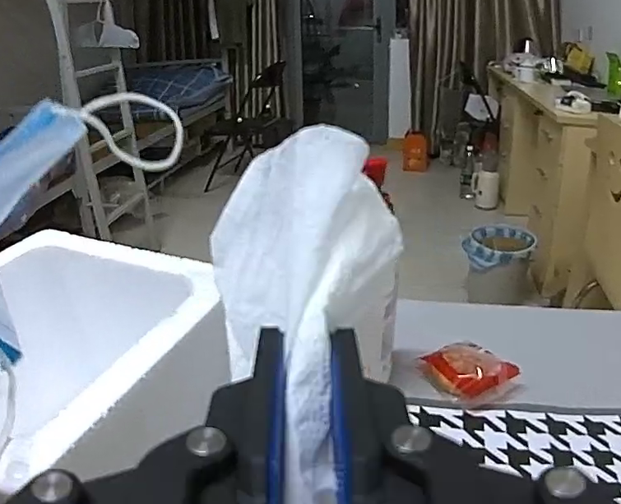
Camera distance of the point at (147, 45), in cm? 379.5 cm
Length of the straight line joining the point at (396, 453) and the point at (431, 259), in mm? 2221 mm
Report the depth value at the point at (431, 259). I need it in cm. 223.6 cm
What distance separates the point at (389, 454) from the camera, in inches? 3.1 in
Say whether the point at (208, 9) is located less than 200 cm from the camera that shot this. no
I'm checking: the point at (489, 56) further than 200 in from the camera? no
